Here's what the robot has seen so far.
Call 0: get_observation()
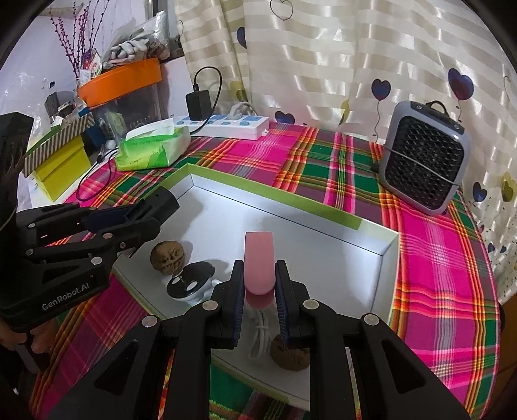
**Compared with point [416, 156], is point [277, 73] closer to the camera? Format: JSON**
{"result": false}

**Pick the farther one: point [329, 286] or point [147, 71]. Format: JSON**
{"result": "point [147, 71]"}

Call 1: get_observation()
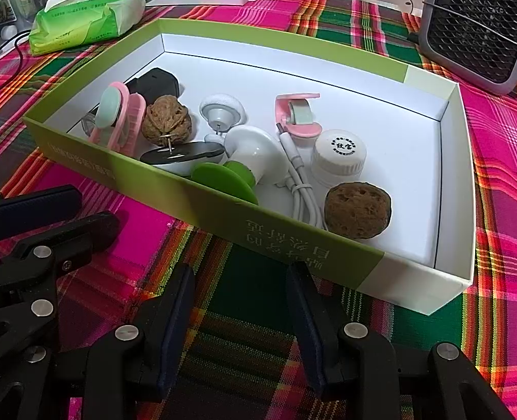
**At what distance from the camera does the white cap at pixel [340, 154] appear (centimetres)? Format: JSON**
{"result_cm": 14.8}

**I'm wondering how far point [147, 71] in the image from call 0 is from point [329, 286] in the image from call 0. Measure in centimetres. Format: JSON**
{"result_cm": 59.1}

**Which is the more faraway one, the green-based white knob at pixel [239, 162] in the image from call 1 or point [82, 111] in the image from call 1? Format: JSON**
{"result": "point [82, 111] in the image from call 1"}

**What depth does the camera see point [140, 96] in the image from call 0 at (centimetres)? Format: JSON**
{"result_cm": 40.1}

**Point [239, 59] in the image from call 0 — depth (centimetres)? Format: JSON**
{"result_cm": 33.7}

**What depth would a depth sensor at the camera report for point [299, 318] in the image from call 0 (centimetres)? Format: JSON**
{"result_cm": 7.2}

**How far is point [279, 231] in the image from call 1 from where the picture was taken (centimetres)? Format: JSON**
{"result_cm": 11.3}

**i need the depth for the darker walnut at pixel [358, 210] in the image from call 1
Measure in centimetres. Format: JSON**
{"result_cm": 12.4}

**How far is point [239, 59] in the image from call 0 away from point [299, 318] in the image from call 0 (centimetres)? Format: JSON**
{"result_cm": 47.3}

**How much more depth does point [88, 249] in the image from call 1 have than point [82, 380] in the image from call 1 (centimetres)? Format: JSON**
{"result_cm": 5.2}

